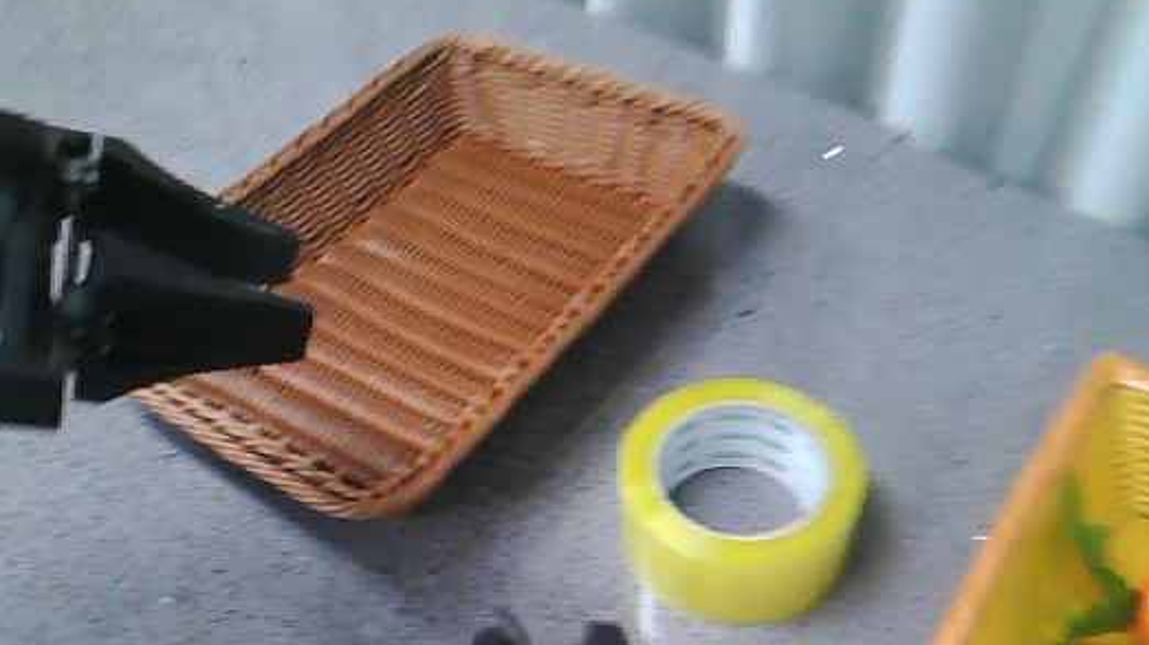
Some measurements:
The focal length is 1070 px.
> In photo terms, if a rope tied to the tape is pulled rightwards, does the tape move away from the centre or toward the centre?
Away from the centre
> To retreat from the tape, should a gripper at the image's centre head left or right in the picture?
Left
